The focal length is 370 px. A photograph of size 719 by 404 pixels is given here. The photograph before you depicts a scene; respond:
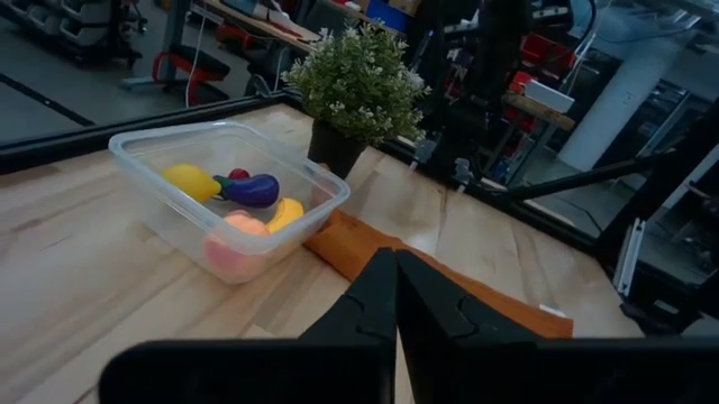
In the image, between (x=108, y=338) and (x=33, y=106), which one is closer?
(x=108, y=338)

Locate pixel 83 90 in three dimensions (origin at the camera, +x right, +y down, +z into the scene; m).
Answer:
(-1.878, -0.783, 2.426)

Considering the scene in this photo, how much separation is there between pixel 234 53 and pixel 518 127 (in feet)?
9.153

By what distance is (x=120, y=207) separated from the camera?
32.1cm

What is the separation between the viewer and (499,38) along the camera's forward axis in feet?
1.751

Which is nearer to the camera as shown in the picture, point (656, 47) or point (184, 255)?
point (184, 255)

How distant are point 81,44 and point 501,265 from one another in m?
3.493

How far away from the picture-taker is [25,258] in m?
0.246

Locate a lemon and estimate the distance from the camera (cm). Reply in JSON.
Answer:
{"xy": [189, 182], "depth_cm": 33.4}

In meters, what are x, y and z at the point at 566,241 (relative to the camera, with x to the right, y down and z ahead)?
(0.412, 0.072, 0.727)

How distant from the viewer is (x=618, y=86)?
4.392m

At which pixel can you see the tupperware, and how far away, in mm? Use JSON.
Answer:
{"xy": [158, 194], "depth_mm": 267}

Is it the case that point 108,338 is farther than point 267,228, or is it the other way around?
point 267,228

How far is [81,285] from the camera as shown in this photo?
0.246m

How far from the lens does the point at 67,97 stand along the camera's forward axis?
228.4 cm

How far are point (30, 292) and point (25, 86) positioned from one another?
2796 mm

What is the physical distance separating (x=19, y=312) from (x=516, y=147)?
11.249ft

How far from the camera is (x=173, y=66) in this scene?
2.868m

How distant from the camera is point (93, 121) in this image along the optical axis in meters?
2.167
